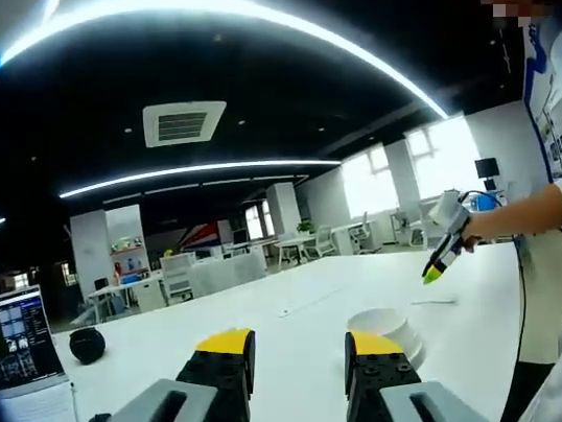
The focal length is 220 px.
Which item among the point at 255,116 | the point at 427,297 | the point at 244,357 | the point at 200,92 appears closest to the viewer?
the point at 244,357

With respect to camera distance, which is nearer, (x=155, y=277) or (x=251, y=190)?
(x=155, y=277)

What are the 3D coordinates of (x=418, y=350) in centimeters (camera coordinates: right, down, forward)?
(20.6, 20.5, 23.5)

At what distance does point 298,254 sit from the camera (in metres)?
4.493

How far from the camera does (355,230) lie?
481.6 centimetres

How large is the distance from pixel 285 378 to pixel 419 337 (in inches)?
9.65

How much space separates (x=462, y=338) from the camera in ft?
0.732

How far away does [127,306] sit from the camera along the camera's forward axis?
12.203 ft

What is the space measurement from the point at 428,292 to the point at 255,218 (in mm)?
5469

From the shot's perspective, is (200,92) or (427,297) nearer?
(427,297)

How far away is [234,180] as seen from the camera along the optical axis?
536.9 centimetres

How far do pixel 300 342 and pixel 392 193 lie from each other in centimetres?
523.0

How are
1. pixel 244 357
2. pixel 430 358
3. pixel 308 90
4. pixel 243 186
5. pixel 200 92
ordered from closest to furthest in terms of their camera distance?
pixel 244 357 → pixel 430 358 → pixel 200 92 → pixel 308 90 → pixel 243 186

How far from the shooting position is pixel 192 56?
1.535 metres

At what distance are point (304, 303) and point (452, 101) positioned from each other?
4482mm

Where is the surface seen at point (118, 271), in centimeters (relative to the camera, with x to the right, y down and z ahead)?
(-281.0, 93.2, 293.0)

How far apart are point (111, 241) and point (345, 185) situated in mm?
5762

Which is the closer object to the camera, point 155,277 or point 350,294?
point 350,294

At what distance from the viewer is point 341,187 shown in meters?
5.923

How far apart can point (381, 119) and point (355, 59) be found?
78.82 inches

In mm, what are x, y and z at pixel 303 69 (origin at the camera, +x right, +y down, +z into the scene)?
(223, -1610, 2120)

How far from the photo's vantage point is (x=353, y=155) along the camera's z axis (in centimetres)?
560.6

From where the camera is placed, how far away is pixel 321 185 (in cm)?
644.4
